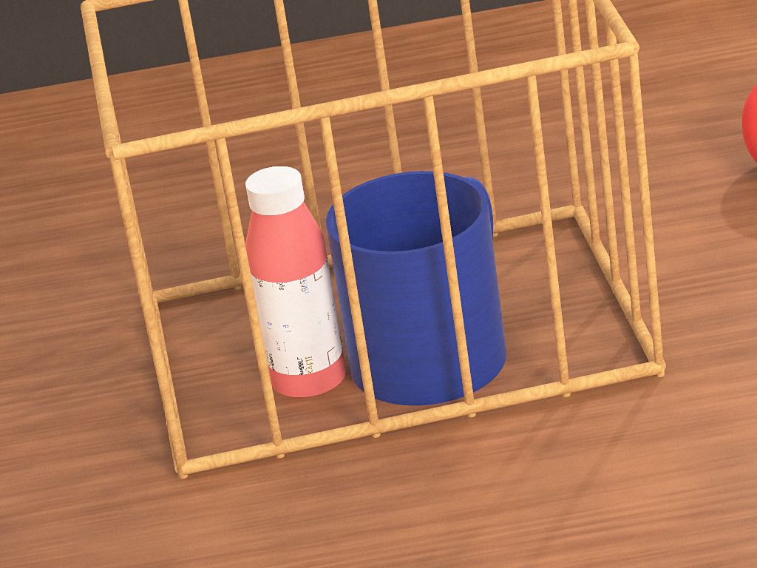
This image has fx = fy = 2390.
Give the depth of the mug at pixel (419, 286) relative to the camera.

Approx. 127 cm

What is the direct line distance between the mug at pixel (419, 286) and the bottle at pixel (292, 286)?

Approx. 7 cm

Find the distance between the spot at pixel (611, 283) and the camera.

Approx. 137 cm

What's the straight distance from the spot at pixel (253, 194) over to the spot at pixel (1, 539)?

Approx. 23 cm

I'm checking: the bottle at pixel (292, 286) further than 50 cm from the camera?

Yes

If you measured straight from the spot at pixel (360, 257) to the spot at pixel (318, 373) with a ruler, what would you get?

Approx. 9 cm

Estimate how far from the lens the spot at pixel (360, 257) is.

Approx. 127 cm

